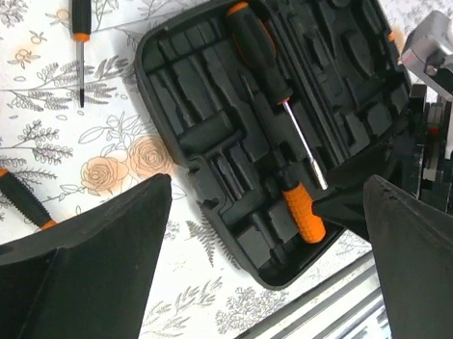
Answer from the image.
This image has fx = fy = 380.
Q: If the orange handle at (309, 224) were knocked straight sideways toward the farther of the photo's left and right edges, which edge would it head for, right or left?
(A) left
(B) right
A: A
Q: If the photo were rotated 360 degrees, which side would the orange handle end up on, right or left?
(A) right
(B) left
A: A
